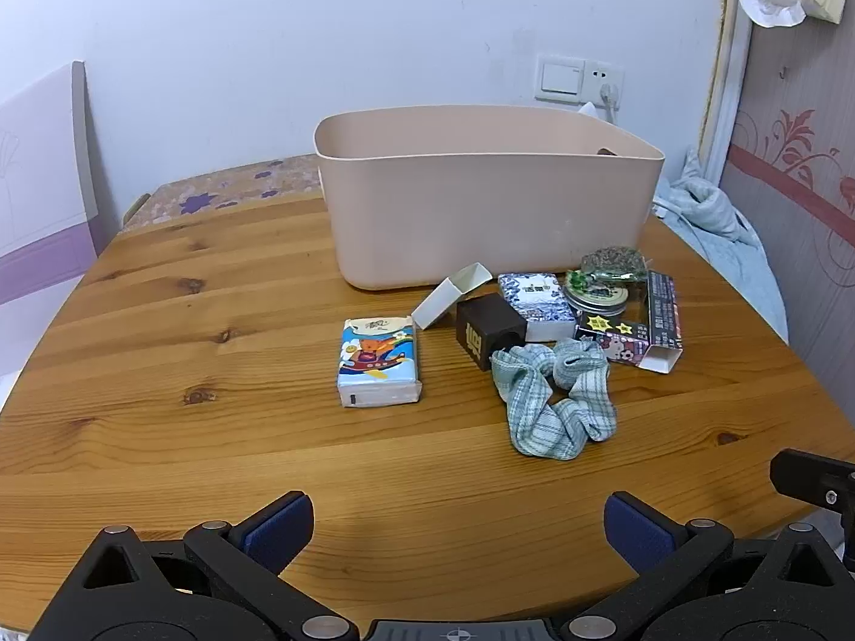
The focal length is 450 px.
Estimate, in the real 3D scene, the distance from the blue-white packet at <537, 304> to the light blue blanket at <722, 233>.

Approximately 54 cm.

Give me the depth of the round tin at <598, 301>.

Approximately 33 cm.

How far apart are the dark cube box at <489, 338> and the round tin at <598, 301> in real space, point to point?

Approximately 11 cm.

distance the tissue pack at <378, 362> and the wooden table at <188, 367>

Approximately 15 cm.

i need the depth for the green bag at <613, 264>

Approximately 34 cm.

